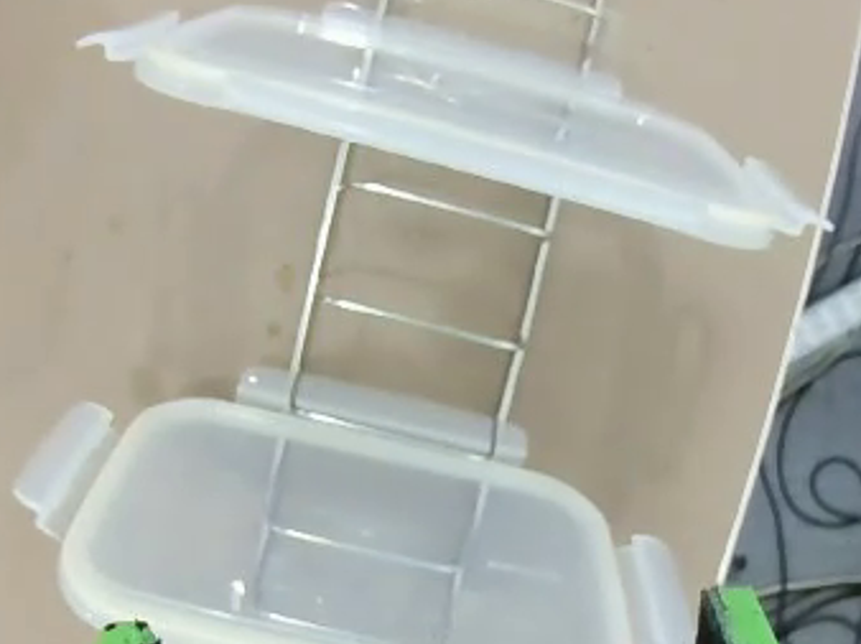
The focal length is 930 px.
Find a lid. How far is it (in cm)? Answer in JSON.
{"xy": [296, 548], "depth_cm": 30.2}
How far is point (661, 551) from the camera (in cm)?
36.5
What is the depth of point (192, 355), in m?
0.389
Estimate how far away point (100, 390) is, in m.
0.390
